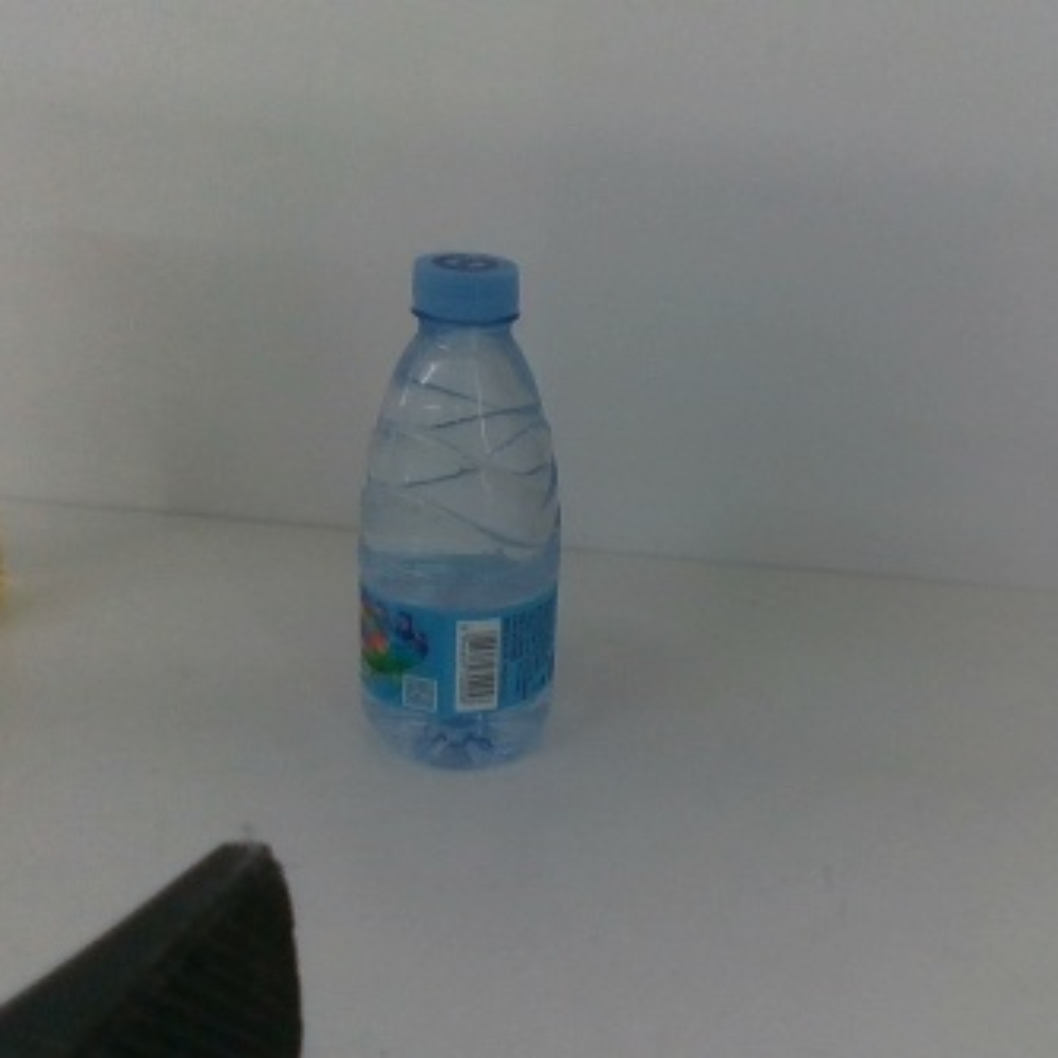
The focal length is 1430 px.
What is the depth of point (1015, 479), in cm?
64.1
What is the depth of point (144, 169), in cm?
59.4
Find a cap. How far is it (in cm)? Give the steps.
Position in the image: (464, 283)
Edge pixels: (413, 288), (517, 288)
Size in the image = 517 - 413 = 104 px
Real size: about 3.1 cm
Distance from the camera = focal length * real size / size in the image = 1430 * 3.1 / 104 = 42.6 cm
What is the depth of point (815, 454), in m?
0.639
